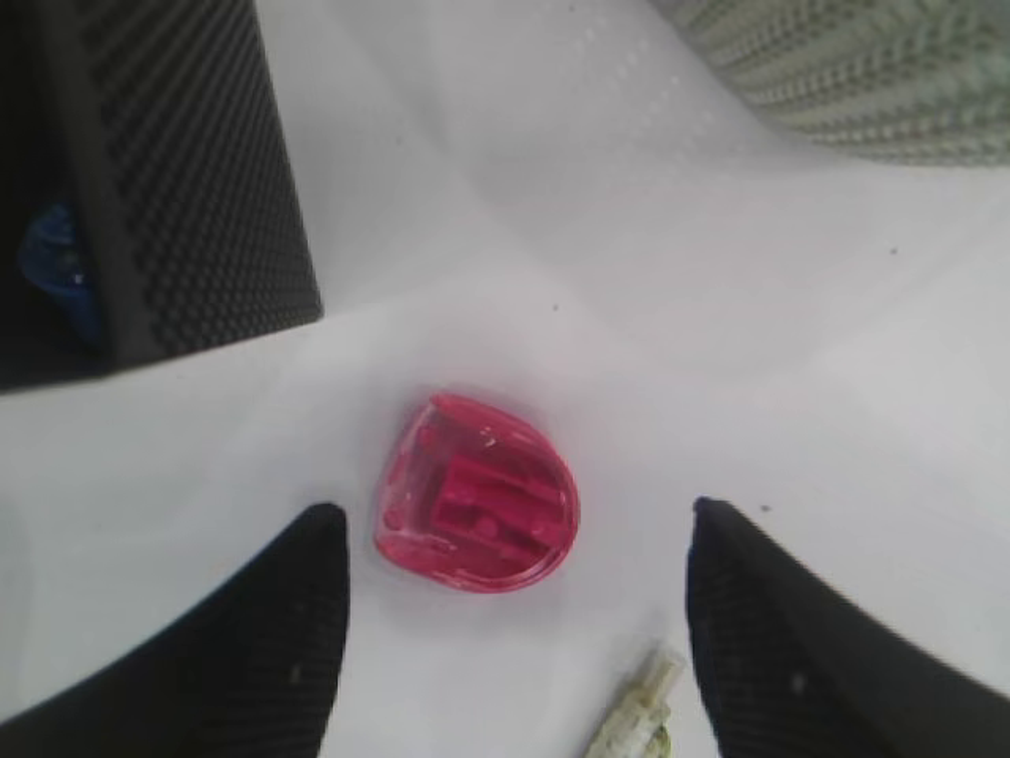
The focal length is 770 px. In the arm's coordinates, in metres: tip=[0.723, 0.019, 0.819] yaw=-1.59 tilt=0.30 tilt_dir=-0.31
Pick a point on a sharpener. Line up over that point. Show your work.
Sharpener: at (475, 515)
Going straight down, the gripper lands at: (500, 495)
Offset right in the image ~ -0.005 m
Offset up in the image ~ -0.004 m
Image right, in the arm's axes = (cos(yaw), sin(yaw)) = (cos(-1.59), sin(-1.59)) = (-0.019, -1.000)
Image up, in the arm's axes = (-sin(yaw), cos(yaw)) = (1.000, -0.019)
Move = offset right * image right + offset up * image up = -0.005 * (-0.019, -1.000) + (-0.004) * (1.000, -0.019) = (-0.004, 0.005) m
Goal = tip + move = (0.723, 0.019) + (-0.004, 0.005) = (0.719, 0.024) m
Distance to move = sqrt((-0.004)**2 + 0.005**2) = 0.006 m
Lined up before the move (within 0.02 m)? 0.006 < 0.02, so yes
